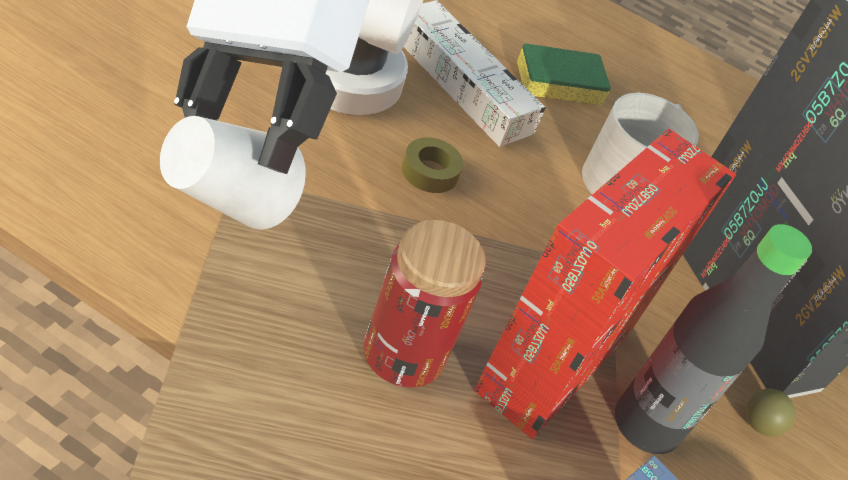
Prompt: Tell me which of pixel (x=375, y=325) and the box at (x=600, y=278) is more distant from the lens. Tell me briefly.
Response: That's pixel (x=375, y=325).

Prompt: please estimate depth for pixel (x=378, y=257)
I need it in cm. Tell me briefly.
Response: Somewhere near 84.8 centimeters.

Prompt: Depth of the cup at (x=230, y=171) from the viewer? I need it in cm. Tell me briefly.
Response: It's roughly 64.8 centimeters from the lens.

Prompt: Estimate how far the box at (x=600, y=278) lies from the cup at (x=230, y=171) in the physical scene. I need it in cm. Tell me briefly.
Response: About 25.7 centimeters.

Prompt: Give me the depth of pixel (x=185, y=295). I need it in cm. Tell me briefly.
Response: Estimated at 77.3 centimeters.

